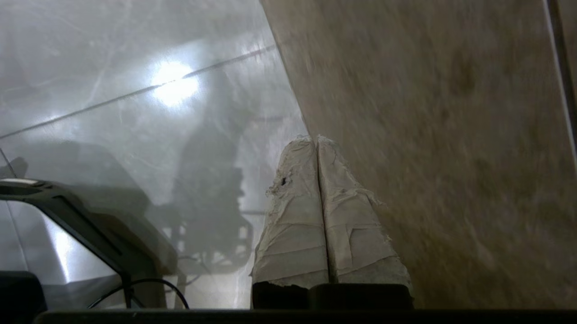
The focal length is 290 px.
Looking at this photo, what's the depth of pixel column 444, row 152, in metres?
~0.303 metres.
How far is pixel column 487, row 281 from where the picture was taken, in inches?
~11.0 inches.
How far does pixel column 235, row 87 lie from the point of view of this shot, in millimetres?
~641 millimetres.
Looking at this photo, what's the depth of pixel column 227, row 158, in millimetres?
~652 millimetres.
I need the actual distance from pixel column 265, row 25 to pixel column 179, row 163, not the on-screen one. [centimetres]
~35.8 centimetres.
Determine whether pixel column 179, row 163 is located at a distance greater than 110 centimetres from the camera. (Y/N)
N.
